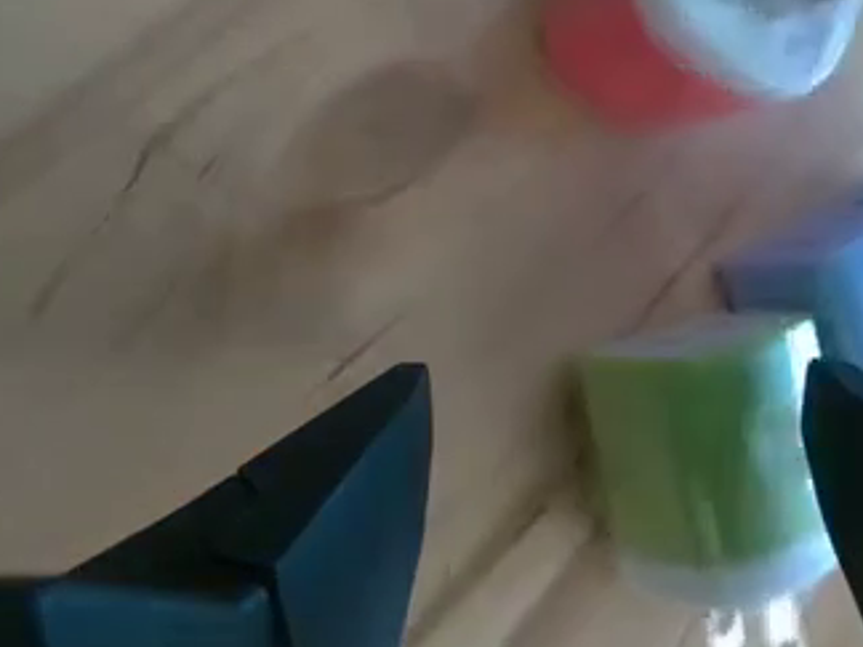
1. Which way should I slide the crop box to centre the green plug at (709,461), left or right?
right
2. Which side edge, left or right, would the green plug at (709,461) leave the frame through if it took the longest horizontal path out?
left
